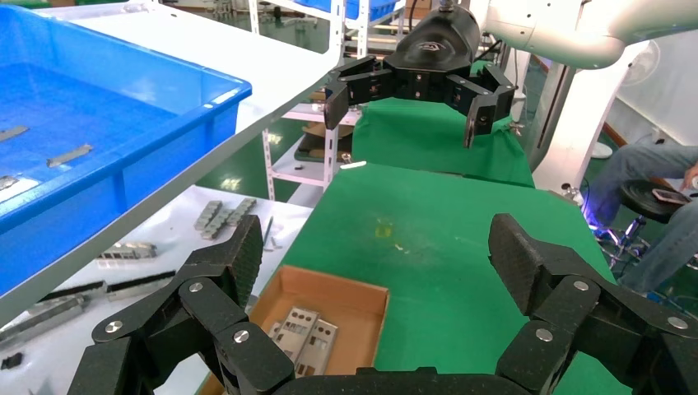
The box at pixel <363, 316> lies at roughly 566 mm from the camera.
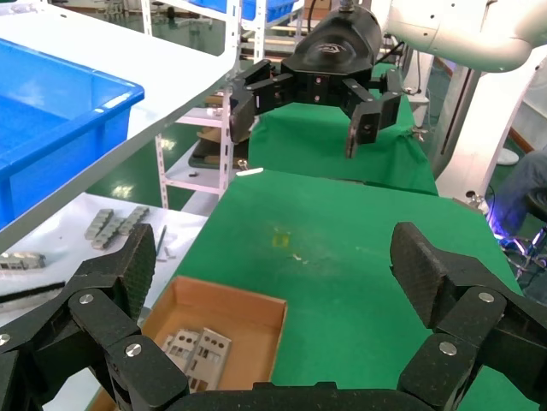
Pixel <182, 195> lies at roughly 2179 mm from the camera.
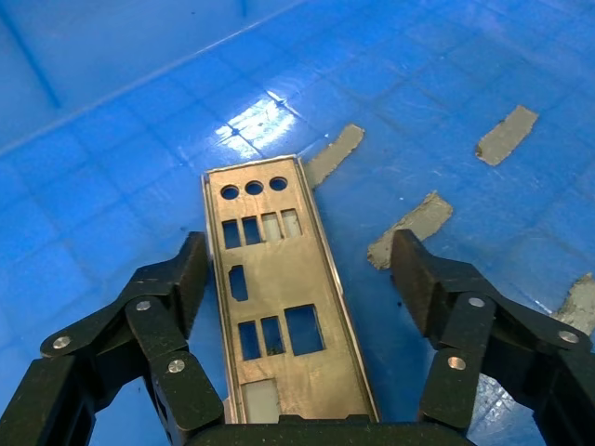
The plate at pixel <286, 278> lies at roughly 158 mm from the camera.
